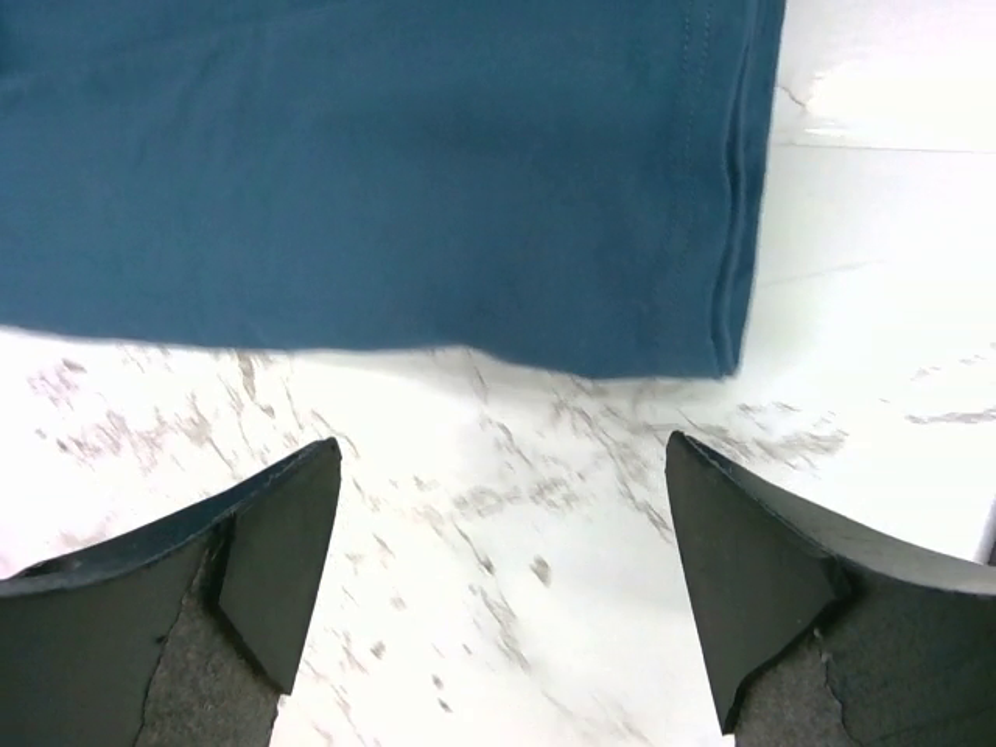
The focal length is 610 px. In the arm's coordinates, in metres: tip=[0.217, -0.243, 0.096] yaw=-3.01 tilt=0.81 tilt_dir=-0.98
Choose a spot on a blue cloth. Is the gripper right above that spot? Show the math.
Blue cloth: at (520, 179)
Going straight down, the gripper lands at: (600, 390)
Error right in the image ≈ -0.027 m
Error up in the image ≈ 0.075 m
Image right, in the arm's axes = (cos(yaw), sin(yaw)) = (cos(-3.01), sin(-3.01)) = (-0.991, -0.131)
Image up, in the arm's axes = (-sin(yaw), cos(yaw)) = (0.131, -0.991)
Move = error right × image right + error up × image up = -0.027 × (-0.991, -0.131) + 0.075 × (0.131, -0.991) = (0.037, -0.071) m
Target = tip + move = (0.217, -0.243) + (0.037, -0.071) = (0.254, -0.314) m
Length of the move = √(0.037² + (-0.071)²) = 0.080 m
Lined up (within 0.02 m)? 0.080 ≥ 0.02, so no
